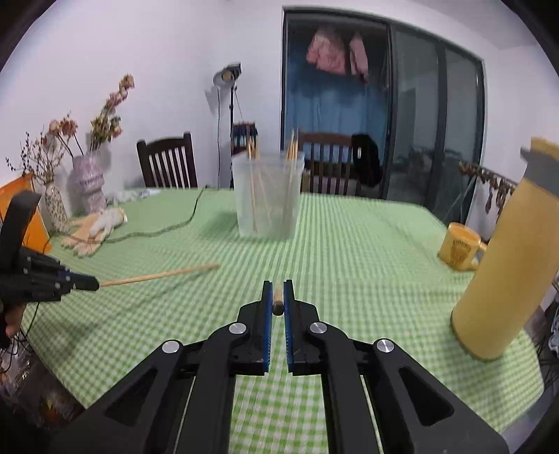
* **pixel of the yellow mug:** <459, 246>
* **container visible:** True.
